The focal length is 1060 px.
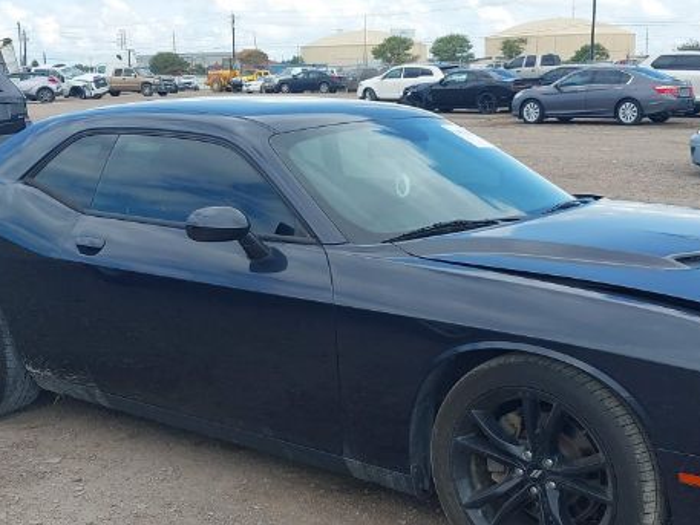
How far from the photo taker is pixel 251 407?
396 centimetres

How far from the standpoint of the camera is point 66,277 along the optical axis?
450 centimetres

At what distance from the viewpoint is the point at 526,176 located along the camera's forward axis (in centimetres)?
471

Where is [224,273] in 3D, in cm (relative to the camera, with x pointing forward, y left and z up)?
(395, 47, -4)

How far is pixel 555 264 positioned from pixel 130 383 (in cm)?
191

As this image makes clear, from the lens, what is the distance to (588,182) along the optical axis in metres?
13.7

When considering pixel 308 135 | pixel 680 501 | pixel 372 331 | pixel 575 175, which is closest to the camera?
pixel 680 501

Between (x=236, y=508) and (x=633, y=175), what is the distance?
11609 millimetres

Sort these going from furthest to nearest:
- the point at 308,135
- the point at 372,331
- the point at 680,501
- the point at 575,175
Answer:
the point at 575,175 > the point at 308,135 > the point at 372,331 > the point at 680,501

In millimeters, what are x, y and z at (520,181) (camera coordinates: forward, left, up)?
(4612, -740, 353)

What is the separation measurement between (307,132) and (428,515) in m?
1.56

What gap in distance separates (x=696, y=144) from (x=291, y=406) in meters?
11.8

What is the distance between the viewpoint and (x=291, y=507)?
403cm

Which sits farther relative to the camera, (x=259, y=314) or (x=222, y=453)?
(x=222, y=453)

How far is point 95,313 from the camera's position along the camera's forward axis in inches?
174

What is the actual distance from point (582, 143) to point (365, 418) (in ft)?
55.3

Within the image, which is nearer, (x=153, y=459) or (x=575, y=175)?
(x=153, y=459)

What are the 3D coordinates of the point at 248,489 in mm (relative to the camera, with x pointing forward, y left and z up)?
(4218, 402, -902)

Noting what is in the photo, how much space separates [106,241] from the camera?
439cm

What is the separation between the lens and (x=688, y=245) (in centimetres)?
360

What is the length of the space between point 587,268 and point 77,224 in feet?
7.40

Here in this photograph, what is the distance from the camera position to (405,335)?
3.48 metres

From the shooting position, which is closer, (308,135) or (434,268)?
(434,268)
